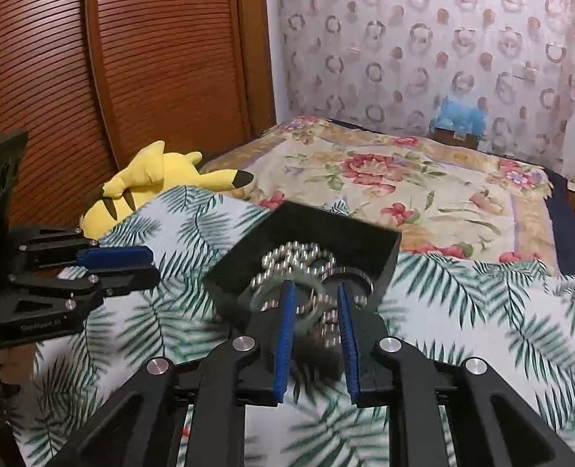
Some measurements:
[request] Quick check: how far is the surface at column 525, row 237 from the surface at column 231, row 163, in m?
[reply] Close to 1.075 meters.
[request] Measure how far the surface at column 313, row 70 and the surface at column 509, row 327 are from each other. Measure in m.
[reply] ~2.215 meters
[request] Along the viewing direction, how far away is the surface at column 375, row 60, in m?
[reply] It's 1.629 meters away.
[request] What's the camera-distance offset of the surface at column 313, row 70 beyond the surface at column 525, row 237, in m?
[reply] Looks like 1.308 meters.
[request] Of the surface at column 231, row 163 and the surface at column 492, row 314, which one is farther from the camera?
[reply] The surface at column 231, row 163 is more distant.
